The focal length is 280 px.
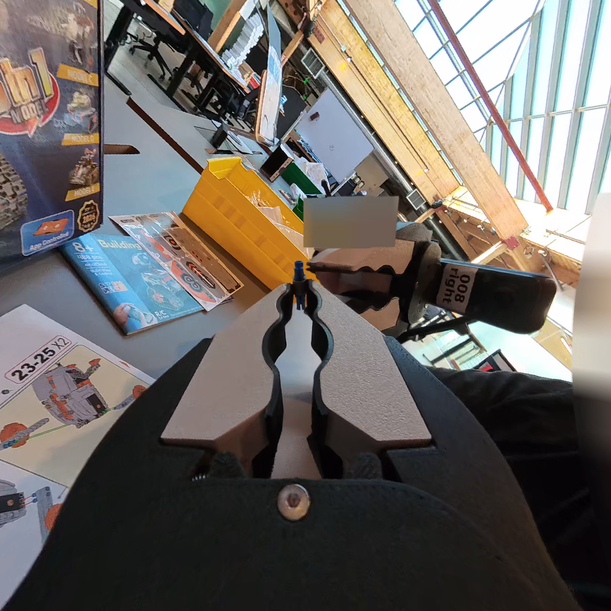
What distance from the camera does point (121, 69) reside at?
2916mm

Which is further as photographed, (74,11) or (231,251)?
(231,251)

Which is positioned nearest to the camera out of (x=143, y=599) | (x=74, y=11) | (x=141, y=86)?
(x=143, y=599)

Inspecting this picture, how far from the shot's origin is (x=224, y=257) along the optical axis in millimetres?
497

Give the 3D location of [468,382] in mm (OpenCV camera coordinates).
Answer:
(247, 118, 419)

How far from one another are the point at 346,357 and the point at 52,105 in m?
0.262

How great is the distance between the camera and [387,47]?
5.020 meters

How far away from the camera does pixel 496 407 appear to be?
383 millimetres

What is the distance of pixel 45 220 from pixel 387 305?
273mm

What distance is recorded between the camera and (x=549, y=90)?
5.071m

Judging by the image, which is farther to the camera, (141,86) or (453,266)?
(141,86)

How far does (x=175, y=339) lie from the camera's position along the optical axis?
0.299m

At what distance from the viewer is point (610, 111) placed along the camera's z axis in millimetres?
4362

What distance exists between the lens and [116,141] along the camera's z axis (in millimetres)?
468

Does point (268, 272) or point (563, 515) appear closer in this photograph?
point (563, 515)

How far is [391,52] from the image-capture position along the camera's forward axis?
198.38 inches

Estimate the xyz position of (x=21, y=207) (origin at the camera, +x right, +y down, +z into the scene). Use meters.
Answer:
(-0.197, -0.067, 0.190)

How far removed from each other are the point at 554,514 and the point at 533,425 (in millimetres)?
93

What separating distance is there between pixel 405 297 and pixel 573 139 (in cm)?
726.8

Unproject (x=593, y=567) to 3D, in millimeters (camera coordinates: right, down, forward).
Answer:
(271, 248, 258)

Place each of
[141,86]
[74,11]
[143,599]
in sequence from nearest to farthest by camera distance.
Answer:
[143,599] < [74,11] < [141,86]

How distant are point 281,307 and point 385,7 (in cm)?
705.4

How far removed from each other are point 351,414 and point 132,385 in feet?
0.758
